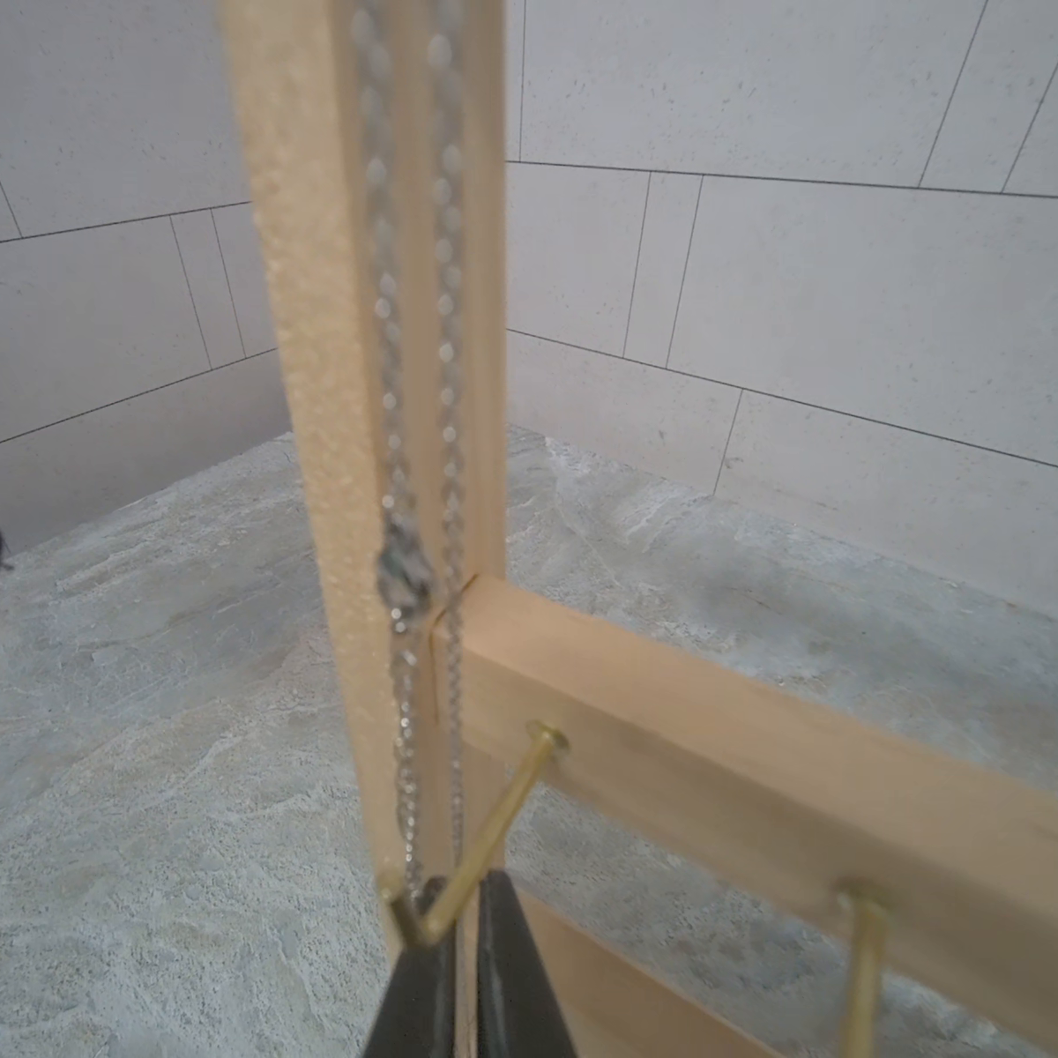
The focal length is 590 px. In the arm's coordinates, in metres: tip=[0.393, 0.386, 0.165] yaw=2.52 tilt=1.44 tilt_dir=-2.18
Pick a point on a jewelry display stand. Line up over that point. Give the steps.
Jewelry display stand: at (835, 787)
Where the gripper would land: (466, 899)
Offset right in the picture: about 0.042 m
Offset up in the picture: about -0.008 m (measured in the arm's xy plane; from this camera angle, the point appears above the landing spot)
Picture right, in the arm's axes = (cos(yaw), sin(yaw)) = (cos(2.52), sin(2.52)) = (-0.813, 0.582)
Picture up, in the arm's axes = (-sin(yaw), cos(yaw)) = (-0.582, -0.813)
Move = offset right * picture right + offset up * picture up = 0.042 * (-0.813, 0.582) + (-0.008) * (-0.582, -0.813) = (-0.029, 0.031) m
Goal = tip + move = (0.393, 0.386) + (-0.029, 0.031) = (0.364, 0.417) m
Length of the move = sqrt((-0.029)^2 + 0.031^2) = 0.042 m
Already lined up (within 0.02 m)? 0.042 >= 0.02, so no
